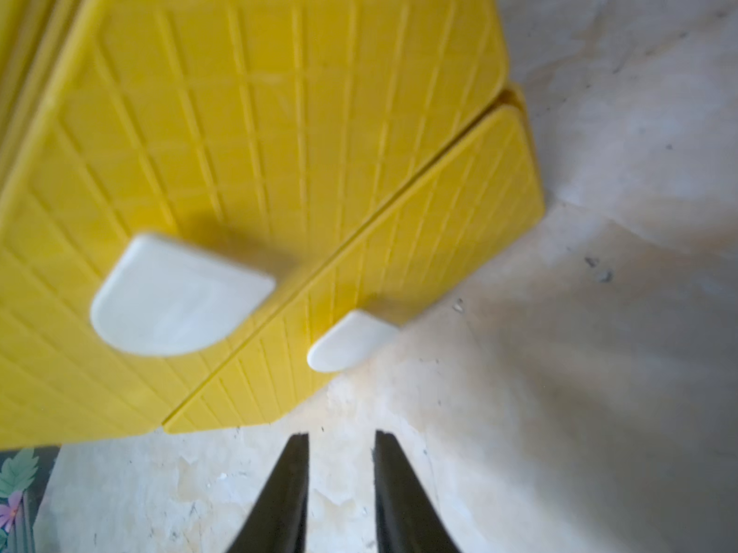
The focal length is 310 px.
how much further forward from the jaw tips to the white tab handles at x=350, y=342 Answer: 4.2 cm
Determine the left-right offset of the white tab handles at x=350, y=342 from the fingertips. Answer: 0.7 cm right
